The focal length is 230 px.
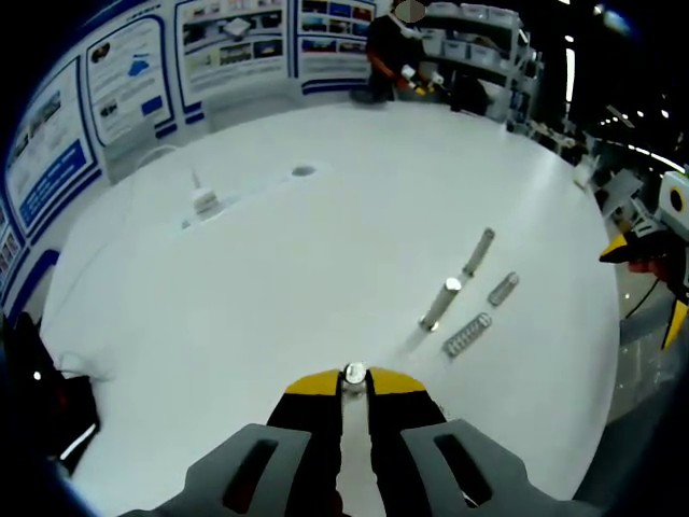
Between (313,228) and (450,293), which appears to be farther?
(313,228)

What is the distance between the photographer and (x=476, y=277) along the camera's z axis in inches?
8.67

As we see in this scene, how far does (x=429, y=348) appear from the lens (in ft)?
0.560

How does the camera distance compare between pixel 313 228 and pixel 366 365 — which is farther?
pixel 313 228

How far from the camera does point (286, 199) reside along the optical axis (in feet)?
0.999

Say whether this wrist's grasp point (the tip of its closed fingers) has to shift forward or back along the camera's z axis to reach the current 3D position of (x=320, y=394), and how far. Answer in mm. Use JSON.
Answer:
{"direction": "back", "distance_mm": 35}

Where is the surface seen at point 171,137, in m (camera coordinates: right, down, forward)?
(-1.389, -0.996, 1.185)

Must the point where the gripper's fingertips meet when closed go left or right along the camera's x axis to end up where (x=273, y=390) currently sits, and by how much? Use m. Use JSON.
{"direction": "left", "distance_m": 0.059}

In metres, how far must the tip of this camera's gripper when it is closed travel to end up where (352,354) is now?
0.053

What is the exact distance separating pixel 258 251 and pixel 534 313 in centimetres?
31.6

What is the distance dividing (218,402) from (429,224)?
0.295m

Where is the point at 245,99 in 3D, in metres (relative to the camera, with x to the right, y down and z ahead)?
(-0.392, -0.631, 0.646)

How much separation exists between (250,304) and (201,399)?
0.099 m

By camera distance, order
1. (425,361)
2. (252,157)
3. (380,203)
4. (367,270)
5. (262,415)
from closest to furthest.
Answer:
(262,415), (425,361), (367,270), (380,203), (252,157)

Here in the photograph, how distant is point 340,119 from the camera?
640 mm

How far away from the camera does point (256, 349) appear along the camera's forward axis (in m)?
0.166

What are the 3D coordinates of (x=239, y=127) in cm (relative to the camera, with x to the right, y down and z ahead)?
(-38.5, -48.3, 64.0)

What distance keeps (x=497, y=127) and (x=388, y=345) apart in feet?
4.702

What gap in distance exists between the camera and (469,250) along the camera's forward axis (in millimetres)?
247

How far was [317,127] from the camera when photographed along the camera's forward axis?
0.564 m

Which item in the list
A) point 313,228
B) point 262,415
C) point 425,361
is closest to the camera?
point 262,415

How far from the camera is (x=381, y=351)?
0.557 ft

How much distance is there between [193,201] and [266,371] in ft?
0.780

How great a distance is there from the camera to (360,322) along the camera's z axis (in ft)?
0.613

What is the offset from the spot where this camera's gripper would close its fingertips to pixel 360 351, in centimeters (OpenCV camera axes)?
(0.6, 1.0, 5.4)

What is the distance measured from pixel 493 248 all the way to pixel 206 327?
336 mm

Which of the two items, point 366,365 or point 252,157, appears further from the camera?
point 252,157
